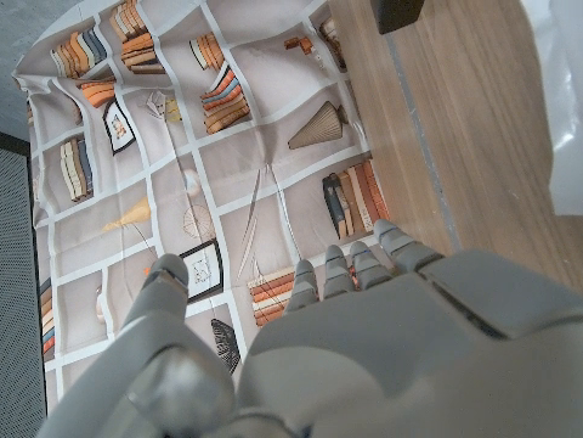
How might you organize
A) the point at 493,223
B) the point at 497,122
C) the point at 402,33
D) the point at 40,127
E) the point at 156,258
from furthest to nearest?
the point at 40,127
the point at 156,258
the point at 402,33
the point at 493,223
the point at 497,122

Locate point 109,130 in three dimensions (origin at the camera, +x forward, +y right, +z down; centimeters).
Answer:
(70.8, -47.0, -20.9)

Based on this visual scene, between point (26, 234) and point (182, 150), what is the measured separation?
4.042 feet

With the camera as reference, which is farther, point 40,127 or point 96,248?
point 40,127

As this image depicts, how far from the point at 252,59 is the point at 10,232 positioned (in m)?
1.386

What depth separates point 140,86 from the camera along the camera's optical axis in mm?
687

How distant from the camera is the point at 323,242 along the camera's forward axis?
0.545 meters

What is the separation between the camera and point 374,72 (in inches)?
15.12

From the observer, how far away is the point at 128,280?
618mm

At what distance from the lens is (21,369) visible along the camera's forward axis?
1.099m

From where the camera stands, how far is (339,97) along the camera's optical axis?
0.573 m

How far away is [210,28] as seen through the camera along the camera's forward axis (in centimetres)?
70.1

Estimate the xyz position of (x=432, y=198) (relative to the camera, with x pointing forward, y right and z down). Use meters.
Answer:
(0.288, 0.151, -0.019)

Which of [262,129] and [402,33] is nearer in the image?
[402,33]

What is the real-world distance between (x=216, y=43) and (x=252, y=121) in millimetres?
219

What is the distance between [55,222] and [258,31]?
682mm

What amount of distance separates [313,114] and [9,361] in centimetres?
147.2

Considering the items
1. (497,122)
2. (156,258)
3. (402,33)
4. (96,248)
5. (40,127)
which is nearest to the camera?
(497,122)

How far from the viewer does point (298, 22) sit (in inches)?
25.35

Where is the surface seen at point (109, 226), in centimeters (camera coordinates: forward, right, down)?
(65.8, -44.0, 1.8)

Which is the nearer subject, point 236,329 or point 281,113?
point 236,329

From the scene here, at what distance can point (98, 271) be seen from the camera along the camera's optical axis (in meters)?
0.643

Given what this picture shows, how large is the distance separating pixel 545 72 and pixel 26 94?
1161 mm
